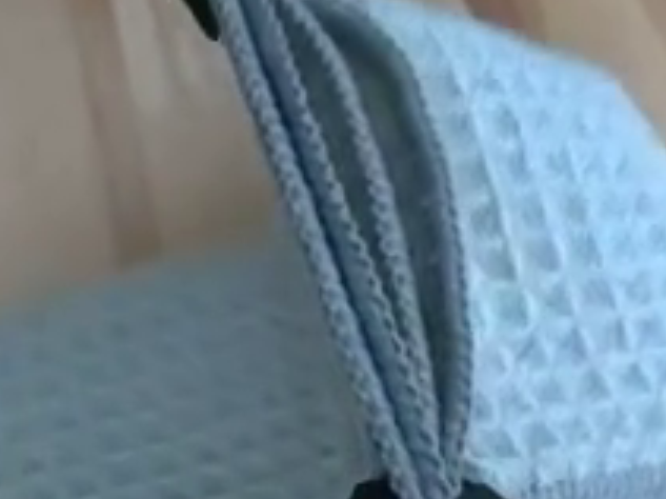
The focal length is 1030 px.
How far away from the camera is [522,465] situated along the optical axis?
11.3 cm

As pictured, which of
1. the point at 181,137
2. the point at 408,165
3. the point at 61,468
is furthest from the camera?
the point at 181,137

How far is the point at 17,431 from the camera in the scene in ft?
0.578

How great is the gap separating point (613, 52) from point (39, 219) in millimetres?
132

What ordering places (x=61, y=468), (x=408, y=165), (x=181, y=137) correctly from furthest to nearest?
(x=181, y=137) → (x=61, y=468) → (x=408, y=165)

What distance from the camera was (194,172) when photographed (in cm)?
21.5

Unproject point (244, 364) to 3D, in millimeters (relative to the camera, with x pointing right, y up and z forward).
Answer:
(-16, -21, 181)

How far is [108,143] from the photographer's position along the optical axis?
0.715 feet

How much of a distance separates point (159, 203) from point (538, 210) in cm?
10.0

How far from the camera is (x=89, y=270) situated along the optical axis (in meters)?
0.199

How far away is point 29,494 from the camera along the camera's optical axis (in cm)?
17.0

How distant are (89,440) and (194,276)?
37mm

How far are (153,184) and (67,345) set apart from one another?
0.138 ft

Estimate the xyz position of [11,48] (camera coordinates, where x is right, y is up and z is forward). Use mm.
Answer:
(-70, 43, 230)

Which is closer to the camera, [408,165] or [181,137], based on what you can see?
[408,165]

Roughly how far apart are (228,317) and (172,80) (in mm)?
65

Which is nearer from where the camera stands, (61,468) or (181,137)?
(61,468)

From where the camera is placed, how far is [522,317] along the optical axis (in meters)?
0.121

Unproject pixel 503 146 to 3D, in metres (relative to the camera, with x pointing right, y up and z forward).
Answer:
(0.022, 0.013, 0.132)

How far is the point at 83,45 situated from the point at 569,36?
10.9cm

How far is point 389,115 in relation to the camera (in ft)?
0.423

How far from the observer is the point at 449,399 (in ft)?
0.356
